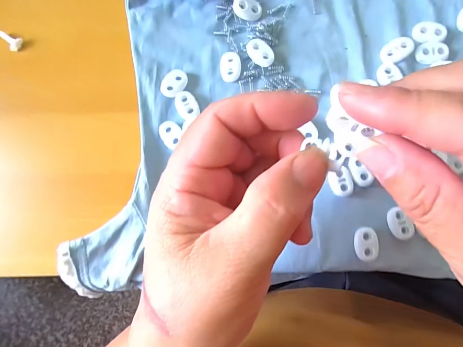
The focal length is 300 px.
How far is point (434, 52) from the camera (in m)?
0.216
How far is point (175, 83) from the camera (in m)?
0.222
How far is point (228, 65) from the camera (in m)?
0.223
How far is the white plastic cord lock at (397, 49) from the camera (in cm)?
21.8
